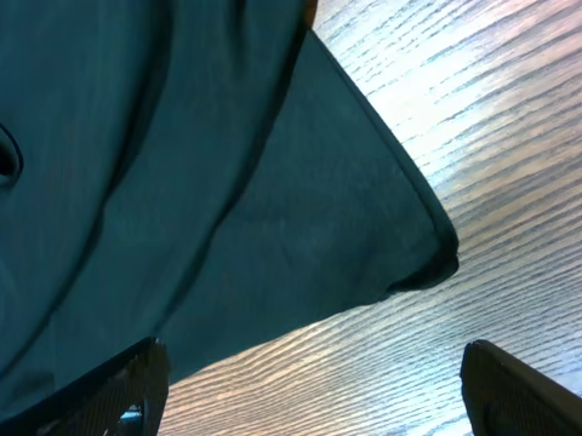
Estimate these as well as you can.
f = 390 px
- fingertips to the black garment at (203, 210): 144 mm.
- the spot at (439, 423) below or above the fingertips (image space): Below.
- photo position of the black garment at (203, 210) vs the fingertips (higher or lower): Higher.
